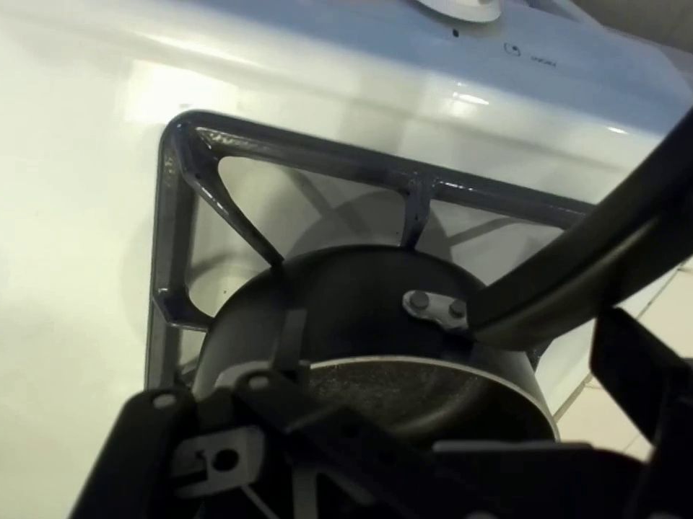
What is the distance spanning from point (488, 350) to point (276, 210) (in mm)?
157

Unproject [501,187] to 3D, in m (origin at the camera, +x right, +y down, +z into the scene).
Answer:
(0.084, -0.039, 0.286)

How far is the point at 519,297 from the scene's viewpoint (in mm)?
173

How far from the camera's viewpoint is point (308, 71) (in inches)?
9.60

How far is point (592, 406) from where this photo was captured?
410 mm

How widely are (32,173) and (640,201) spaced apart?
0.896 ft

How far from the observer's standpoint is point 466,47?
27.1cm

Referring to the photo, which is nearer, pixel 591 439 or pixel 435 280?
pixel 435 280

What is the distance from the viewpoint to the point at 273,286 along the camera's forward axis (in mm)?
244

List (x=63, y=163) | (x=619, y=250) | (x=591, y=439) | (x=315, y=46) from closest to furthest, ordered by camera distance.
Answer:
(x=619, y=250) → (x=315, y=46) → (x=63, y=163) → (x=591, y=439)

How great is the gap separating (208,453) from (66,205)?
0.729 feet

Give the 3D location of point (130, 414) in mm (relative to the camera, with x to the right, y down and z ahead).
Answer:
(-42, 30, 104)

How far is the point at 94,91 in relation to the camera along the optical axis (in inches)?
9.69

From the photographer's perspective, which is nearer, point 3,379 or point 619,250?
point 619,250

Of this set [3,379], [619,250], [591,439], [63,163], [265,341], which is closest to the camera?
[619,250]

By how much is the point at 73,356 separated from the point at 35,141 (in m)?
0.158

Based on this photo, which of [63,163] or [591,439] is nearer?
[63,163]

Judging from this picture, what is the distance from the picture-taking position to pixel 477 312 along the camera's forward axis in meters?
0.189

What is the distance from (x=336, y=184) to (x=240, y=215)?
0.072 meters

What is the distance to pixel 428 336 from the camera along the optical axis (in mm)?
212

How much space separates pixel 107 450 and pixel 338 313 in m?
0.131

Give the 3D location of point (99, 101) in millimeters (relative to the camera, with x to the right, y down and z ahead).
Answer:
(-115, -74, 249)

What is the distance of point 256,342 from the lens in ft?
0.705
